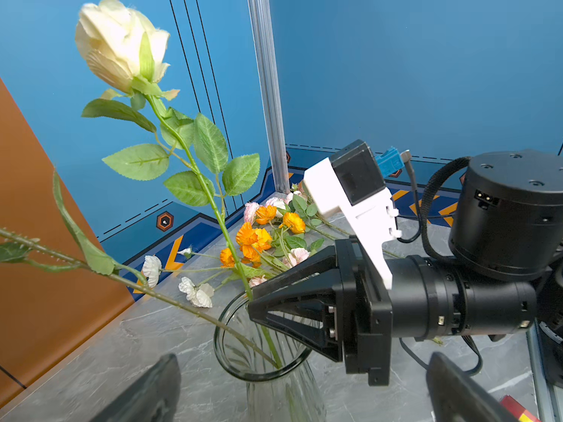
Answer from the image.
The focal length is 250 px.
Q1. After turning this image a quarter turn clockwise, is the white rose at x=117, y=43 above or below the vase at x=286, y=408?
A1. Above.

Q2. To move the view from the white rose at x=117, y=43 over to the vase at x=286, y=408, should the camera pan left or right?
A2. Right.

